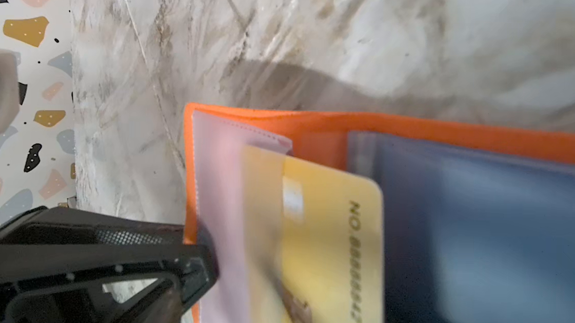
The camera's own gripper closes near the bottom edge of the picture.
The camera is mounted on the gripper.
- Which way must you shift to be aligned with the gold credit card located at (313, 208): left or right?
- Looks like right.
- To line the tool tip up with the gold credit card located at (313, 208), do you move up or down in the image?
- Up, in the camera frame.
